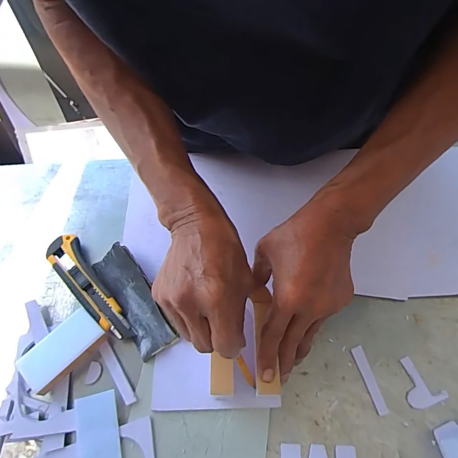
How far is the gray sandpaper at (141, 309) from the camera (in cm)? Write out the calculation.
Edge pixels: (108, 251), (161, 349)
Actual span parallel to the image plane ≈ 12.8 cm
Apparent span = sqrt((161 - 108)^2 + (349 - 251)^2) = 111 px
Focal length ≈ 350 px
Depth = focal length * actual span / apparent span = 350 * 12.8 / 111 = 40.4 cm
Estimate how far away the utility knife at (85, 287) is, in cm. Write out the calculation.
Edge pixels: (57, 237), (119, 339)
Actual span parallel to the image plane ≈ 14.1 cm
Apparent span = sqrt((119 - 57)^2 + (339 - 237)^2) = 119 px
Depth = focal length * actual span / apparent span = 350 * 14.1 / 119 = 41.5 cm
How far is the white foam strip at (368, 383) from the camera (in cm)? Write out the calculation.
Edge pixels: (355, 347), (384, 415)
Actual span parallel to the image plane ≈ 7.7 cm
Apparent span = sqrt((384 - 355)^2 + (415 - 347)^2) = 74 px
Depth = focal length * actual span / apparent span = 350 * 7.7 / 74 = 36.4 cm
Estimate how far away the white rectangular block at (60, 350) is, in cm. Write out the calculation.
Edge pixels: (25, 382), (95, 320)
Actual span parallel to the image plane ≈ 9.8 cm
Apparent span = sqrt((95 - 25)^2 + (382 - 320)^2) = 94 px
Depth = focal length * actual span / apparent span = 350 * 9.8 / 94 = 36.5 cm
